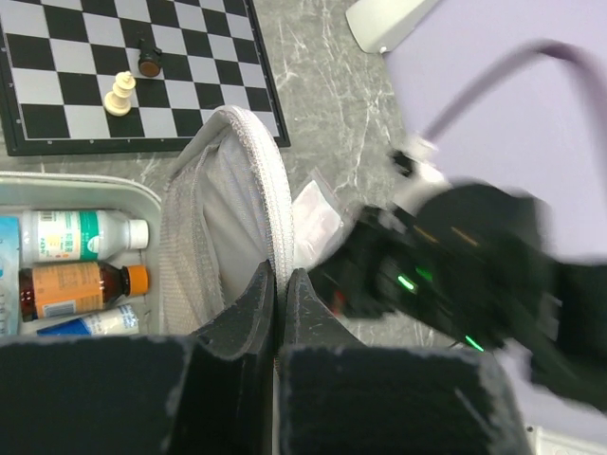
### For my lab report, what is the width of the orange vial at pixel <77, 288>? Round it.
around 4 centimeters

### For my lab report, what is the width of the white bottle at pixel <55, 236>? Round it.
around 4 centimeters

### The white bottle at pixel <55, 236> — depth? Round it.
around 31 centimeters

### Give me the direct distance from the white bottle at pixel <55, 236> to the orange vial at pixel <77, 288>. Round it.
around 5 centimeters

